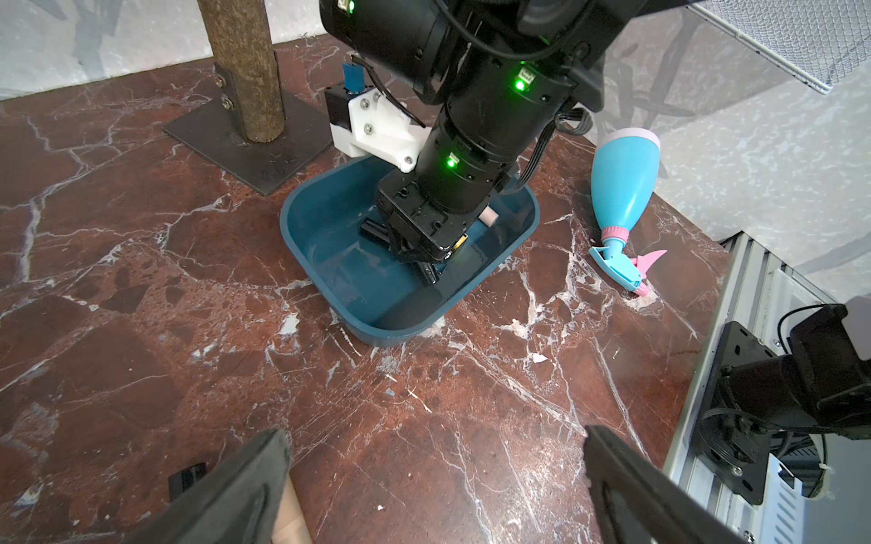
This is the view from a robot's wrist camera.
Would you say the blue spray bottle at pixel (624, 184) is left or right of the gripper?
right
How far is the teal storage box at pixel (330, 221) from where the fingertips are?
about 27.0 centimetres
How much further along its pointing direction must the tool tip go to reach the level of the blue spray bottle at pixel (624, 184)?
about 35.1 centimetres
